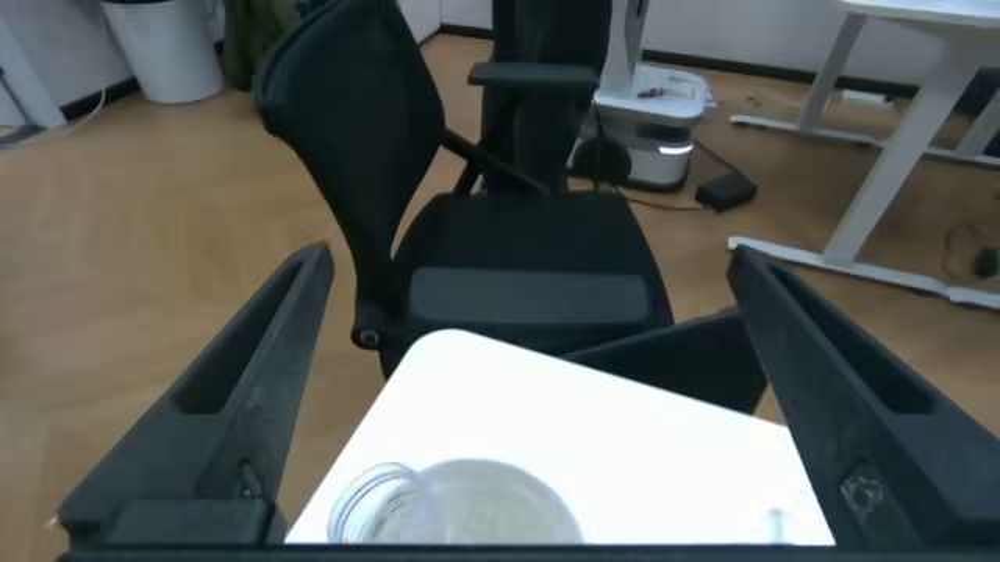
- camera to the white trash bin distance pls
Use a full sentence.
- From where the picture was taken, the white trash bin is about 82.9 inches away.
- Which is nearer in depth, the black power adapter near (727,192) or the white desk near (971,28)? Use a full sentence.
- Between the black power adapter near (727,192) and the white desk near (971,28), the one more in the foreground is the white desk.
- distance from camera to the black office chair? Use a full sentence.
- In this image, the depth of the black office chair is roughly 21.4 inches.
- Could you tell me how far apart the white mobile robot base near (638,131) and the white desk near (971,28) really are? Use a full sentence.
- The white mobile robot base near (638,131) and the white desk near (971,28) are 32.5 inches apart.
